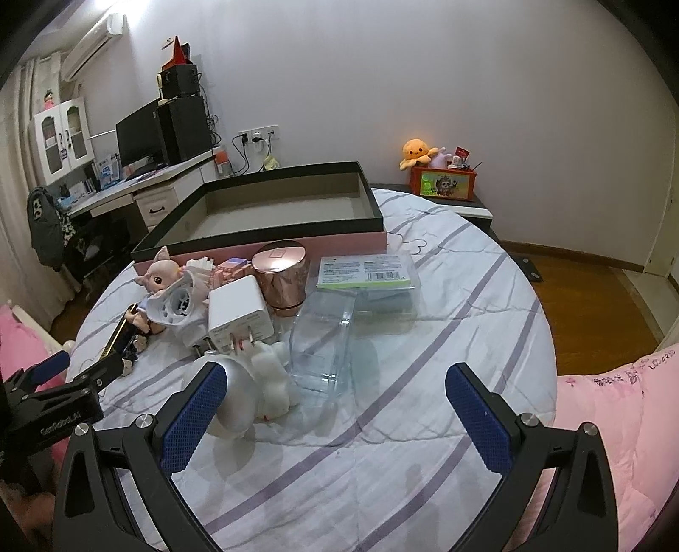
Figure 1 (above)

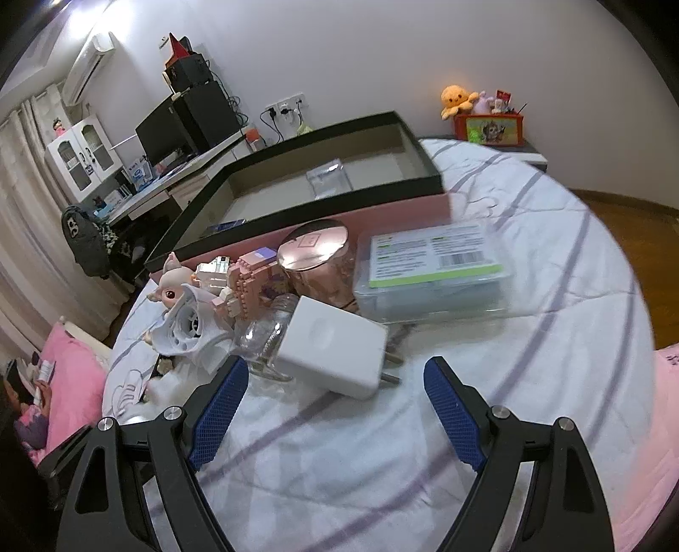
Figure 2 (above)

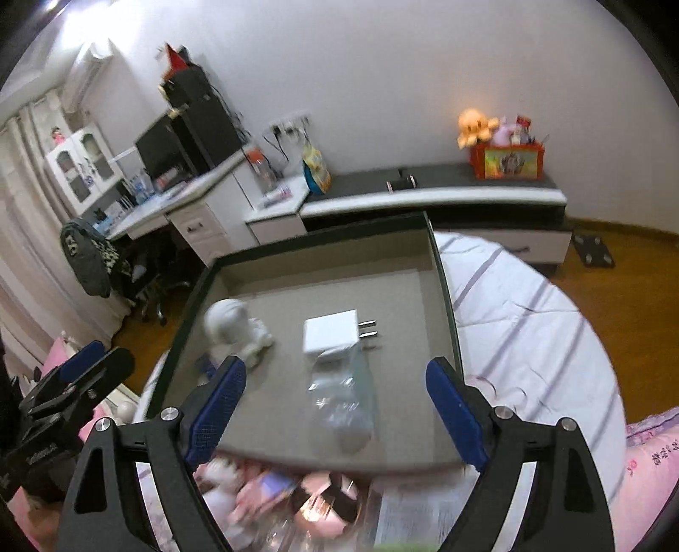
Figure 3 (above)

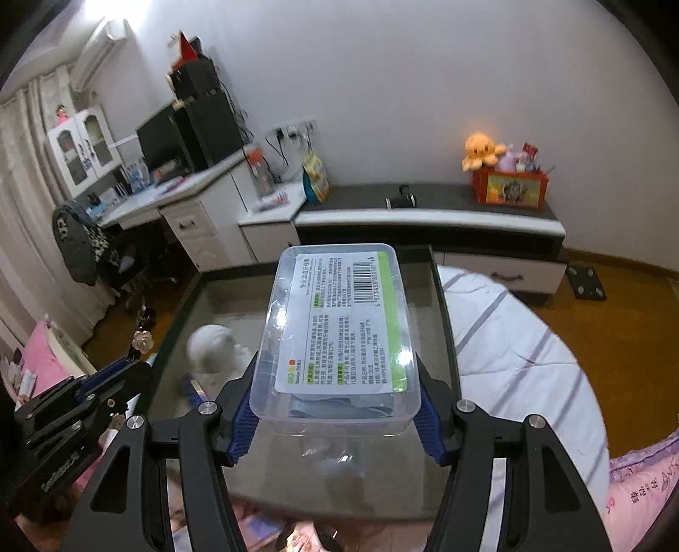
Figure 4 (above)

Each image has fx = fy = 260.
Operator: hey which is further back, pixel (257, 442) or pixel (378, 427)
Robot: pixel (257, 442)
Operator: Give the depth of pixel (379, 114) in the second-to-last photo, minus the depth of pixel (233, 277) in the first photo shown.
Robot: 31.8in
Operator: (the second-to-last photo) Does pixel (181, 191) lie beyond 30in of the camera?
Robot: yes
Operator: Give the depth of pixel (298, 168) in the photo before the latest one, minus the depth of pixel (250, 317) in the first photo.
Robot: 45.9in
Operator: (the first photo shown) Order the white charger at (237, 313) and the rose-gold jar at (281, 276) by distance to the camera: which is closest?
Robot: the white charger
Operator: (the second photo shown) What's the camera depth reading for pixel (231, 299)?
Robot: about 6.3in
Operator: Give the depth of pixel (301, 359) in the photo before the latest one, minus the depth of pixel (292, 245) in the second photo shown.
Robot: 3.6in
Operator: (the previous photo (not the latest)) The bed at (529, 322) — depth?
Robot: about 7.5in
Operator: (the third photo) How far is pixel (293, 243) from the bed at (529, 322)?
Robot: about 10.6in
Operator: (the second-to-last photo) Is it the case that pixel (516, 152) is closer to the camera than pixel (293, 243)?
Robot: no
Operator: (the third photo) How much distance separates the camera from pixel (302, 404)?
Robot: about 8.5in
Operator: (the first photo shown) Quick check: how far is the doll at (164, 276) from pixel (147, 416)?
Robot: about 7.4in
